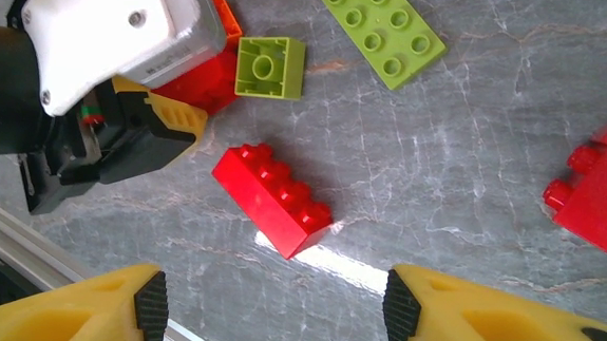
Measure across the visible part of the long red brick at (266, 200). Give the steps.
Actual size ≈ 3.3 cm
Edge pixels: (250, 216), (292, 176)
Size in pixels = sqrt((292 - 250)^2 + (216 - 176)^2) = 58 px
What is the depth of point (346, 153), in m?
0.219
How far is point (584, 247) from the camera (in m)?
0.166
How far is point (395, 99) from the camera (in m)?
0.206
